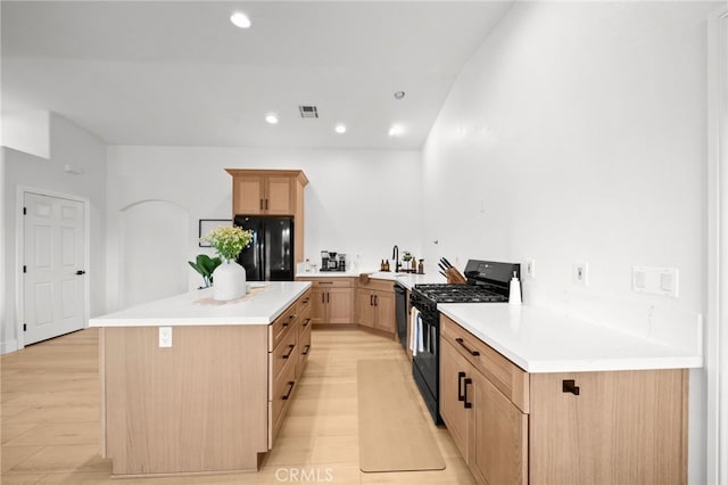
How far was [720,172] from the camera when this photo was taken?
0.95 m

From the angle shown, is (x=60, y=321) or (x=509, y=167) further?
(x=60, y=321)

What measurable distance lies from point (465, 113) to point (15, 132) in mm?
5924

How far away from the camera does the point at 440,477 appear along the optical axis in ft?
5.35

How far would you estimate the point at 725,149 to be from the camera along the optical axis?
3.09 feet

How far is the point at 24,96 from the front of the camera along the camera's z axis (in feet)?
11.9

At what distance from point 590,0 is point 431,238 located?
3231 millimetres

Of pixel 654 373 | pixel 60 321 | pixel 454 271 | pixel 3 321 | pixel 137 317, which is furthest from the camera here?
pixel 60 321

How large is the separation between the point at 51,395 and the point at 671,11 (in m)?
4.69

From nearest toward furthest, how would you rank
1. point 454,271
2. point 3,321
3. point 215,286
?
point 215,286, point 454,271, point 3,321

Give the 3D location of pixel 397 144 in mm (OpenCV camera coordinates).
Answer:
(581, -1705, 5031)

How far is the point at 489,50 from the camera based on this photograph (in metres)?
2.47

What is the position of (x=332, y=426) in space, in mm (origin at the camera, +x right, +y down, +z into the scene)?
(-224, 1316, 2080)

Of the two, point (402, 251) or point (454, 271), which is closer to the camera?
point (454, 271)

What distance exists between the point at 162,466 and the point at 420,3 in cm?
347

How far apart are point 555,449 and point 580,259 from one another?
3.00ft

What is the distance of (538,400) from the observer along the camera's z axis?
1007mm

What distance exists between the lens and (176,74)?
10.5 ft

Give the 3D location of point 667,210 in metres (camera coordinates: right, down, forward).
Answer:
(1.15, -0.12, 1.10)

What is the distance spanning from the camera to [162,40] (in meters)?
2.66

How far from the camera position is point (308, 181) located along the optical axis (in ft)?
16.9

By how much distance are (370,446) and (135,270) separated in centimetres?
543

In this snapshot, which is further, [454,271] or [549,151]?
[454,271]
